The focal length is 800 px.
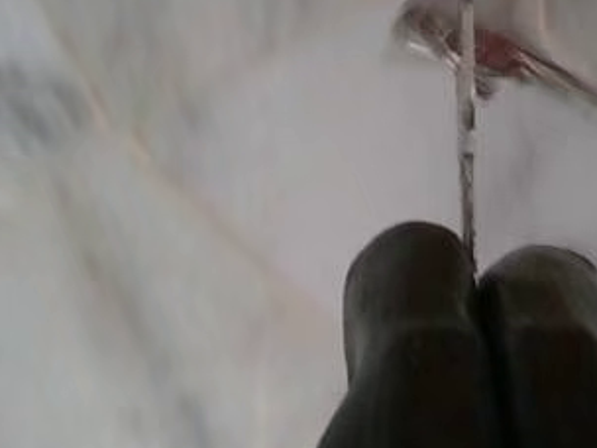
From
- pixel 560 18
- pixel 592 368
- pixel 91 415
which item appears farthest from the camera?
pixel 91 415

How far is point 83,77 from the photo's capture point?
65.9 cm

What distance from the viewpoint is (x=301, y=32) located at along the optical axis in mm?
625

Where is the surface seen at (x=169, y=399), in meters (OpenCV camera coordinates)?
(-0.103, 0.142, 0.658)

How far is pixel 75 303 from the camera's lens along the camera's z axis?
26.33 inches

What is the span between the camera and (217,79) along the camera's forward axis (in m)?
0.64

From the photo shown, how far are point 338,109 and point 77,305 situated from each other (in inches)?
10.29

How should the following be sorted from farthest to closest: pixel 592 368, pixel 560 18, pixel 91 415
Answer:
pixel 91 415, pixel 560 18, pixel 592 368

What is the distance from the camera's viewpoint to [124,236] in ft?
2.16

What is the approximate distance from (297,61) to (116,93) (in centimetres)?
14.4

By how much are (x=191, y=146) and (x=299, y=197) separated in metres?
0.09

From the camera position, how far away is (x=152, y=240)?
65.4 centimetres

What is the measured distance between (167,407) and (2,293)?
16.1 centimetres

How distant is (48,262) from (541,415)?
25.50 inches

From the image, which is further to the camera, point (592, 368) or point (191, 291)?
point (191, 291)

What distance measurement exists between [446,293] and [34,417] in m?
0.66

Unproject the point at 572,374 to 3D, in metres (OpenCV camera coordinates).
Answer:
(0.023, 0.013, 0.064)

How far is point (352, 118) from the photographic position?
0.62 meters

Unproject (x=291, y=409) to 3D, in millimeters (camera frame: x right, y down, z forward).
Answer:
(-6, 149, 640)

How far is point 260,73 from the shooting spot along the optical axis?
0.63 metres

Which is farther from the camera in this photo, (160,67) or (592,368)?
(160,67)

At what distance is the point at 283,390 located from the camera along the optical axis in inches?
25.22

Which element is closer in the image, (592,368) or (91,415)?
(592,368)
